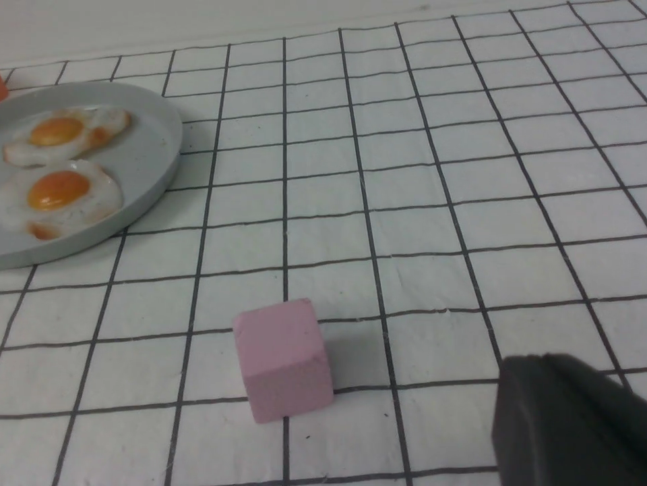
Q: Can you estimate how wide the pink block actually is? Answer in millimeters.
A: 34 millimetres.
